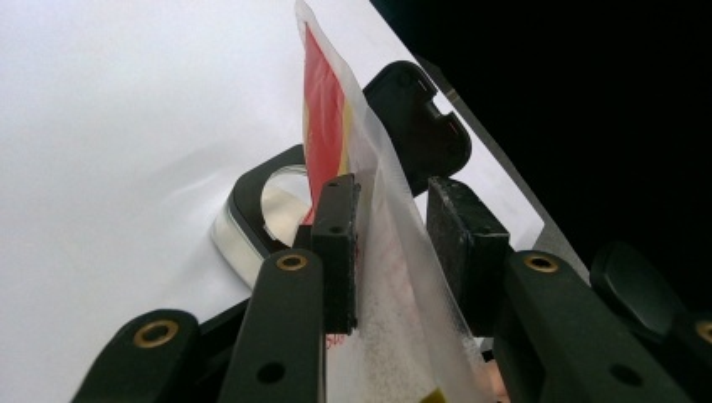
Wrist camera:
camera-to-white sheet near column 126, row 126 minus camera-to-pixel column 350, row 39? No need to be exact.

-15 cm

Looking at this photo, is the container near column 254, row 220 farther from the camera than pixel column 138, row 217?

no

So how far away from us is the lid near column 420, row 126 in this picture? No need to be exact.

21 cm

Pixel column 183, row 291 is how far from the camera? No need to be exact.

25 cm

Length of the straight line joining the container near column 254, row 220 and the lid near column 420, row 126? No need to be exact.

11 cm

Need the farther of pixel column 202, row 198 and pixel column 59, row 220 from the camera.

pixel column 202, row 198

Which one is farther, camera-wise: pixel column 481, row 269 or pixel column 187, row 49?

pixel column 187, row 49

